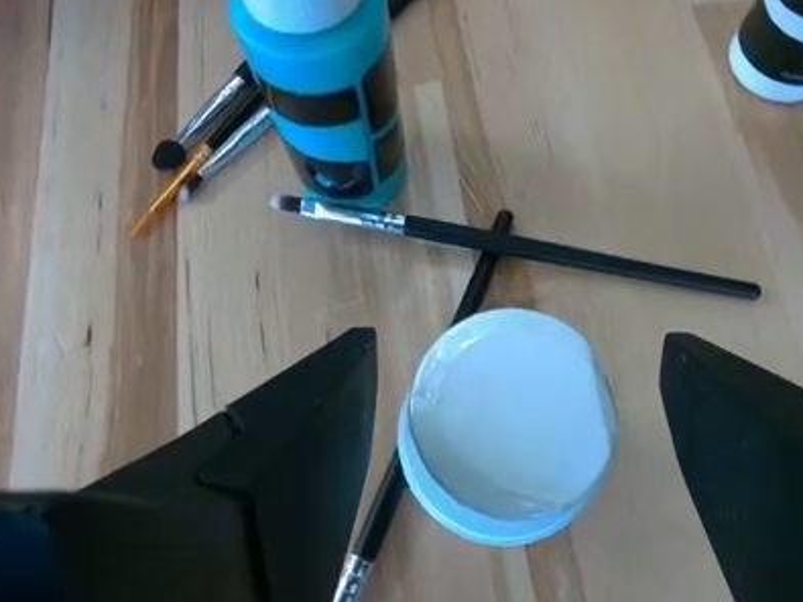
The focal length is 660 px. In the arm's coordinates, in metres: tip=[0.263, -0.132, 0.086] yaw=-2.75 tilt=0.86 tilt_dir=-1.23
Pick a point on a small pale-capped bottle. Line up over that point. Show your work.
Small pale-capped bottle: pixel (507, 426)
Going straight down, the gripper lands at: (522, 372)
Offset right in the image ≈ -0.007 m
Offset up in the image ≈ -0.017 m
Image right, in the arm's axes = (cos(yaw), sin(yaw)) = (cos(-2.75), sin(-2.75)) = (-0.924, -0.382)
Image up, in the arm's axes = (-sin(yaw), cos(yaw)) = (0.382, -0.924)
Move = offset right × image right + offset up × image up = -0.007 × (-0.924, -0.382) + (-0.017) × (0.382, -0.924) = (0.000, 0.018) m
Goal = tip + move = (0.263, -0.132) + (0.000, 0.018) = (0.263, -0.114) m
Distance to move = √(0.000² + 0.018²) = 0.018 m
Lined up before the move (within 0.02 m)? 0.018 < 0.02, so yes
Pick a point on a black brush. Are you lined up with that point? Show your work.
Black brush: pixel (517, 251)
Going straight down, the gripper lands at: (522, 372)
Offset right in the image ≈ 0.008 m
Offset up in the image ≈ 0.057 m
Image right, in the arm's axes = (cos(yaw), sin(yaw)) = (cos(-2.75), sin(-2.75)) = (-0.924, -0.382)
Image up, in the arm's axes = (-sin(yaw), cos(yaw)) = (0.382, -0.924)
Move = offset right × image right + offset up × image up = 0.008 × (-0.924, -0.382) + 0.057 × (0.382, -0.924) = (0.014, -0.056) m
Goal = tip + move = (0.263, -0.132) + (0.014, -0.056) = (0.277, -0.188) m
Distance to move = √(0.014² + (-0.056)²) = 0.058 m
Lined up (within 0.02 m)? 0.058 ≥ 0.02, so no
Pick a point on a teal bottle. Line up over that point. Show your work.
Teal bottle: pixel (316, 59)
Going straight down, the gripper lands at: (522, 372)
Offset right in the image ≈ -0.041 m
Offset up in the image ≈ 0.064 m
Image right, in the arm's axes = (cos(yaw), sin(yaw)) = (cos(-2.75), sin(-2.75)) = (-0.924, -0.382)
Image up, in the arm's axes = (-sin(yaw), cos(yaw)) = (0.382, -0.924)
Move = offset right × image right + offset up × image up = -0.041 × (-0.924, -0.382) + 0.064 × (0.382, -0.924) = (0.062, -0.043) m
Goal = tip + move = (0.263, -0.132) + (0.062, -0.043) = (0.325, -0.175) m
Distance to move = √(0.062² + (-0.043)²) = 0.075 m
Lined up before the move (within 0.02 m)? 0.075 ≥ 0.02, so no
